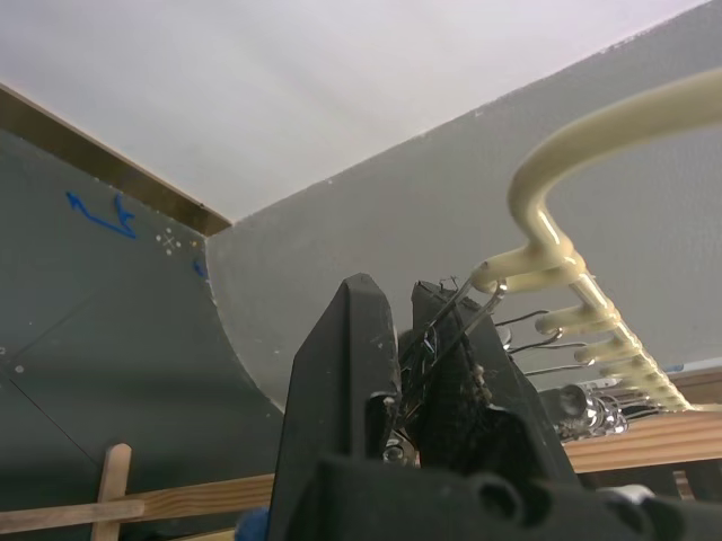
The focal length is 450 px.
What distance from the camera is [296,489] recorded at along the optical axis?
0.204 ft

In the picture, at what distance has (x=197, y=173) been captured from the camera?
833 mm

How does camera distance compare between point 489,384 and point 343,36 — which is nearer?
point 489,384

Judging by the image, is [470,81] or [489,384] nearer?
[489,384]

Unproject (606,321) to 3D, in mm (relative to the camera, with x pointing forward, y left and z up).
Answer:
(126, -70, -14)

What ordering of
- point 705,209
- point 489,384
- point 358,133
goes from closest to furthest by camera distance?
point 489,384, point 705,209, point 358,133

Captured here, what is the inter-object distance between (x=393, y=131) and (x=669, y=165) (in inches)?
16.65

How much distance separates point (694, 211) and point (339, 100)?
1.750 ft

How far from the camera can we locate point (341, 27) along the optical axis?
0.62 meters

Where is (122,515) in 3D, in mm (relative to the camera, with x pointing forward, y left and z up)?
(585, 324, -325)

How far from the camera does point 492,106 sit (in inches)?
28.58

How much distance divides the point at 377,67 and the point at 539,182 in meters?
0.66

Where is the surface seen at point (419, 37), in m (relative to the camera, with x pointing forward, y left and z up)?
(0.641, -0.081, 0.346)

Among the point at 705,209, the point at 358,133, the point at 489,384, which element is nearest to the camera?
the point at 489,384

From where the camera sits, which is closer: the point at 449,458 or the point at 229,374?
the point at 449,458

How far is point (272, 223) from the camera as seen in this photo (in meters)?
0.91

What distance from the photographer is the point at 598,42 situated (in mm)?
670

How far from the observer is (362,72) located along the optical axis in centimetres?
68.4

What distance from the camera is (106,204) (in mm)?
812

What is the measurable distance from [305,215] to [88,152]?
396 millimetres

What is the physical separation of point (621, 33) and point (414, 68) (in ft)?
1.03

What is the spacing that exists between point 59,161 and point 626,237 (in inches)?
36.54

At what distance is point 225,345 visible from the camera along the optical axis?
90.1cm
